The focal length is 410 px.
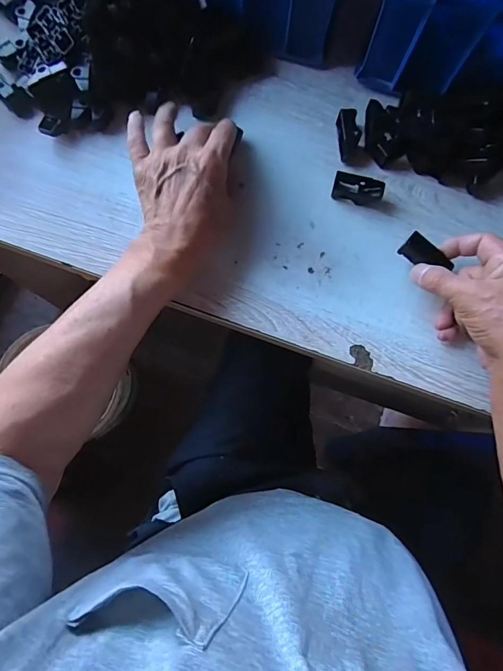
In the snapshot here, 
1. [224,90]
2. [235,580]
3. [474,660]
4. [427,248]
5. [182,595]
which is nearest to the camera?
[182,595]

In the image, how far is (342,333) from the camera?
1.283 feet

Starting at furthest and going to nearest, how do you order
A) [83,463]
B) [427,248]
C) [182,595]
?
[83,463], [427,248], [182,595]

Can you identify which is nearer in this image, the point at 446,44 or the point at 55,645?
the point at 55,645

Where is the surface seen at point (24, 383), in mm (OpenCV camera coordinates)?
(-174, 36, 310)

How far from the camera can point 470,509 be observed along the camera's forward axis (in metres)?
0.63

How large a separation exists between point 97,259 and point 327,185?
0.799 feet

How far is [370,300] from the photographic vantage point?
0.40 meters

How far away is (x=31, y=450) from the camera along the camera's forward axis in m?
0.31

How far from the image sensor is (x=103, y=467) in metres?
1.20

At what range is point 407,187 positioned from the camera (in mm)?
421

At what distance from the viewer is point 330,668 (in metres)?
0.24

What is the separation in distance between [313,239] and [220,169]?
116mm

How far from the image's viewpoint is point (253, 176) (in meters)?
0.42

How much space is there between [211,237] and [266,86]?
19.7 centimetres

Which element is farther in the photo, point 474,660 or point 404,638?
point 474,660

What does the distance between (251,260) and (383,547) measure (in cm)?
29.8

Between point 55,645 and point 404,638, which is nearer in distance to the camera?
point 55,645

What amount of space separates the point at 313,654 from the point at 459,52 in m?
0.50

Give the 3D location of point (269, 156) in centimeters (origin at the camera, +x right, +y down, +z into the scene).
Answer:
(1.9, -18.6, 42.2)

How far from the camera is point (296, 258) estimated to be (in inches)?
15.92

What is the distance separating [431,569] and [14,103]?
0.85 metres

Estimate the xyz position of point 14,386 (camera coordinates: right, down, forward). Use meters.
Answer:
(-0.182, 0.039, 0.311)
